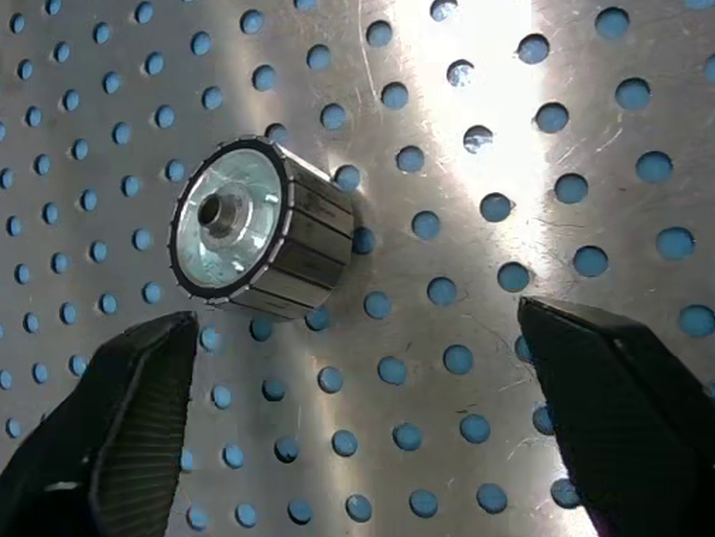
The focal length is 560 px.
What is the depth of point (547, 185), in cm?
15.7
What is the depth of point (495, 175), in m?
0.162
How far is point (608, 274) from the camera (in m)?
0.150
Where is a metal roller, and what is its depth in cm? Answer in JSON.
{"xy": [263, 222], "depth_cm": 14.9}
